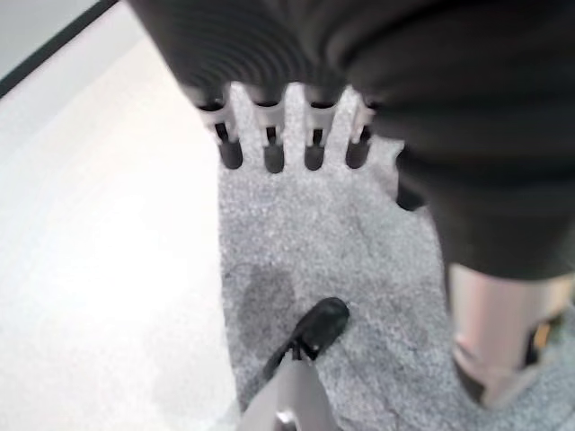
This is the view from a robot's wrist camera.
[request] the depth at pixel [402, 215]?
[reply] About 60.6 cm
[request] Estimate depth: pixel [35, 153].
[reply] About 69.7 cm
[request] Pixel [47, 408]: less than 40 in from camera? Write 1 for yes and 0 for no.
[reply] 1
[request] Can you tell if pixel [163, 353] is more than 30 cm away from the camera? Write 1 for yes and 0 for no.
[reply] 1
